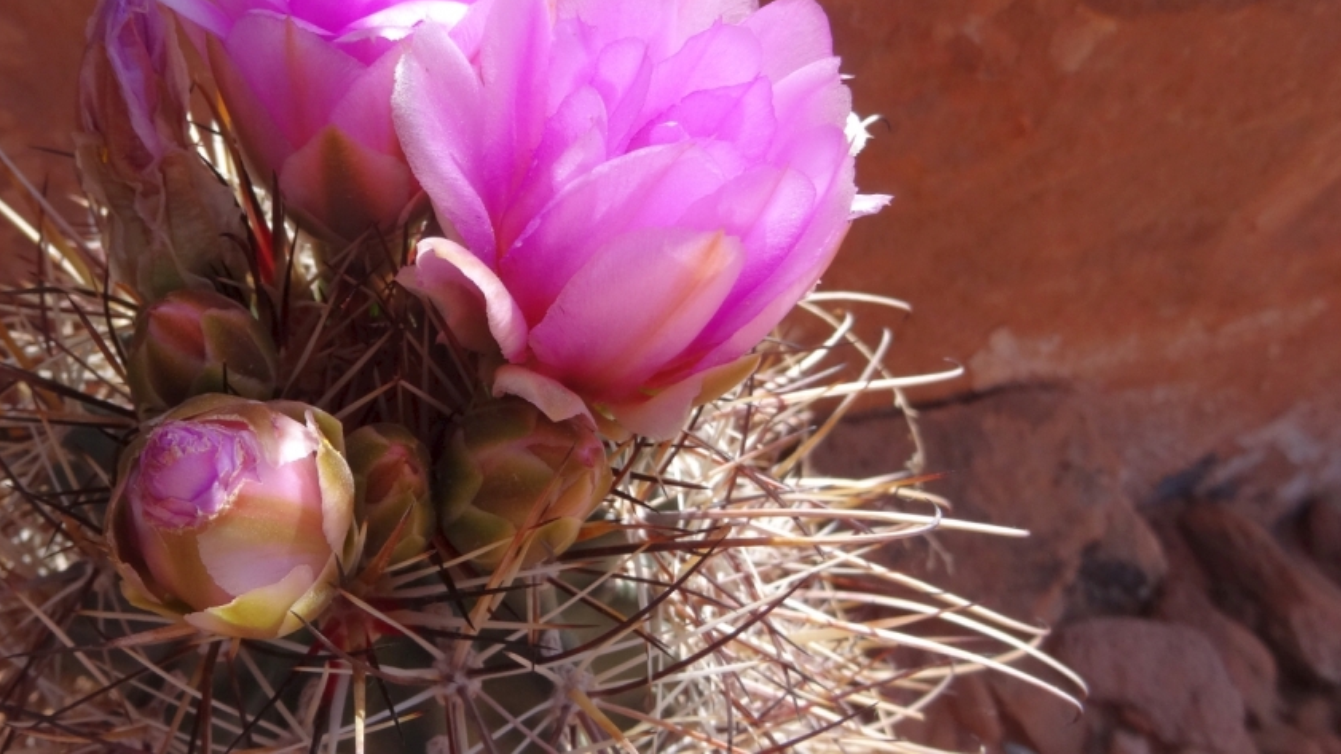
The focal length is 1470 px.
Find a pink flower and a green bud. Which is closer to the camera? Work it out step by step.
Pink flower: at (627, 182), depth ≈ 17.0 cm
Green bud: at (519, 480), depth ≈ 19.4 cm
Depths: 17.0 < 19.4
Answer: pink flower
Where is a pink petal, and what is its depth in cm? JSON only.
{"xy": [444, 136], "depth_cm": 17.5}
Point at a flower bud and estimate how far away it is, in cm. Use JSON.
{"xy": [149, 150], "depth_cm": 20.7}
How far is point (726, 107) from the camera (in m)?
0.180
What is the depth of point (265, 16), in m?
0.192
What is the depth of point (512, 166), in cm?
18.3
